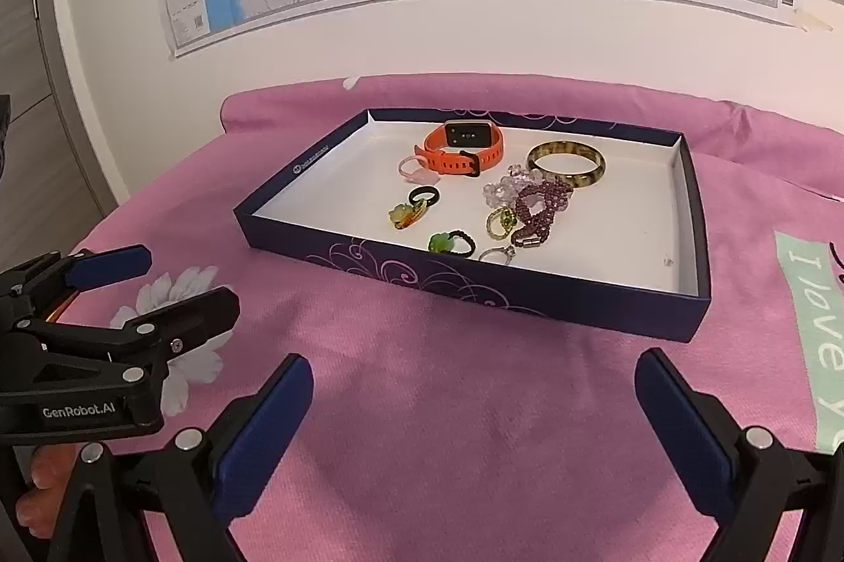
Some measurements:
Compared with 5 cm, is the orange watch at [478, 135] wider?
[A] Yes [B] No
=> A
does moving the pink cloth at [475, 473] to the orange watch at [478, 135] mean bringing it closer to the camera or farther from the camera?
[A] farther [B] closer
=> A
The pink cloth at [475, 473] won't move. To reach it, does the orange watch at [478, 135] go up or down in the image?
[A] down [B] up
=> A
